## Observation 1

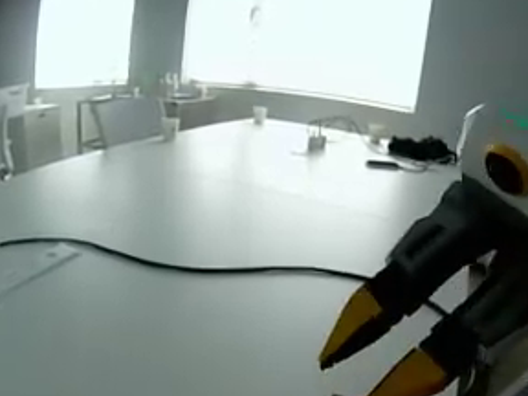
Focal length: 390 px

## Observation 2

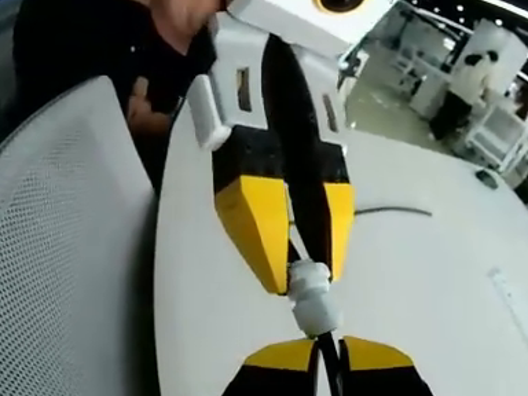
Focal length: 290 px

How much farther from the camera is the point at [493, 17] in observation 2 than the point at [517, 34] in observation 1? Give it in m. 1.5 metres
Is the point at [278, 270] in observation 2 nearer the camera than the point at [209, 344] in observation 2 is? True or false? true
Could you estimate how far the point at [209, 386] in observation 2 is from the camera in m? 0.2 metres
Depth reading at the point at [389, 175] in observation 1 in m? 1.2 metres
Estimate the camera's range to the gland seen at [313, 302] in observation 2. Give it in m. 0.1 metres
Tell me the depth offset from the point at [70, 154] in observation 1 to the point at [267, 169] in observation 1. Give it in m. -2.5 metres
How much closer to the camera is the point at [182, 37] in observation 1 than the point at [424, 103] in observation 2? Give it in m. 0.5 metres
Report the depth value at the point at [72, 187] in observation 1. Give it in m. 0.9 metres
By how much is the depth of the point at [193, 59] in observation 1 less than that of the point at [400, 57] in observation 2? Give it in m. 1.2 metres
